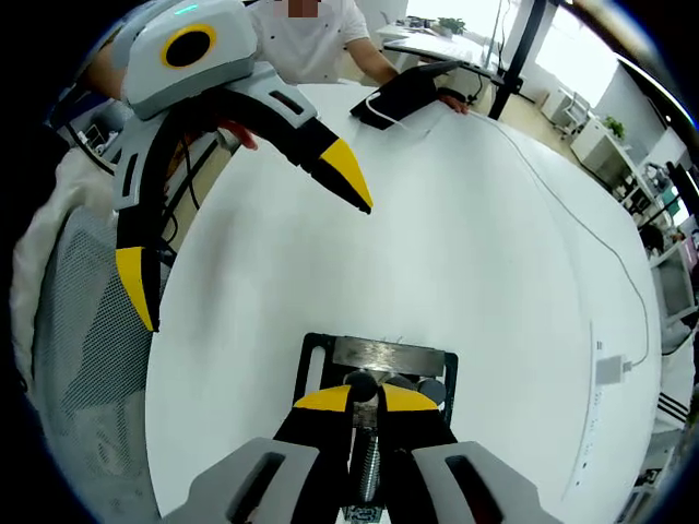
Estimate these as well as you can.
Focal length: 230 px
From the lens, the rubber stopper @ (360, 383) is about 12 centimetres away.
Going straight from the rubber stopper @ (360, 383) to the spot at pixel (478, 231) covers 22 centimetres.
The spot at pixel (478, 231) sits 24 centimetres from the camera.
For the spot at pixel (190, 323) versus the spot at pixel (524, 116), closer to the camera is the spot at pixel (190, 323).
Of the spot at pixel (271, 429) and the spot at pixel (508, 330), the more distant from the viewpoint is the spot at pixel (508, 330).
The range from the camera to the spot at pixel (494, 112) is 50 centimetres.
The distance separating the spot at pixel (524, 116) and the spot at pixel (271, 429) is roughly 387 centimetres.
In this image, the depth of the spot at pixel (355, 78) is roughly 113 centimetres.
